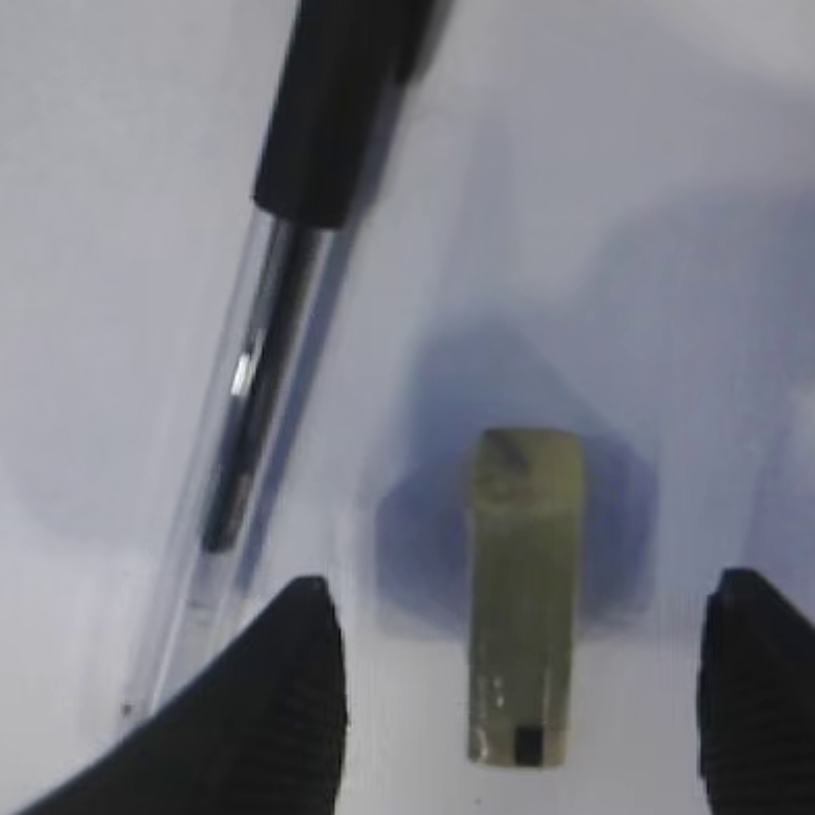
The real-world length of the eraser comes to approximately 1.5 inches.
The eraser has a width of 0.4 inches.
In camera coordinates, the pen has a depth of 4.6 inches.
From where the picture was taken, the eraser is about 4.3 inches away.
